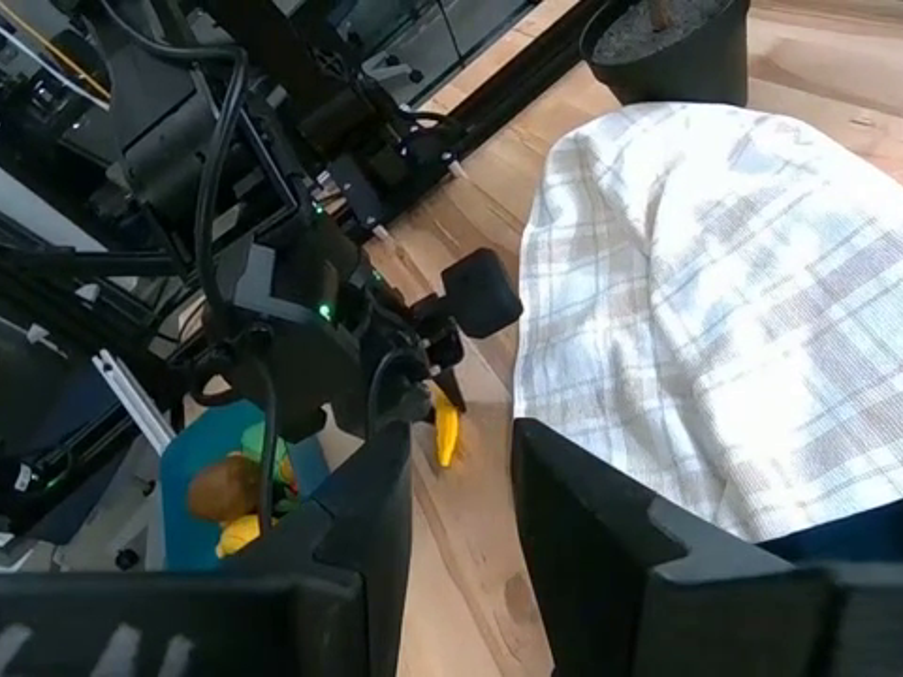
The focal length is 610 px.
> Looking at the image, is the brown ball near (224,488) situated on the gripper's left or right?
left
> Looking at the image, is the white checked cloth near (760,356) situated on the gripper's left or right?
right
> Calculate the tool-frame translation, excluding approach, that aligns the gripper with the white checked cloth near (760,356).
right by 18.4 centimeters; down by 7.1 centimeters
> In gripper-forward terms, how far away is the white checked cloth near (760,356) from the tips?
21.6 centimeters
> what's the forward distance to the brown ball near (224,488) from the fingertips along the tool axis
30.3 centimeters
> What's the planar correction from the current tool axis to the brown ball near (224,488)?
left by 15.4 centimeters; down by 21.7 centimeters
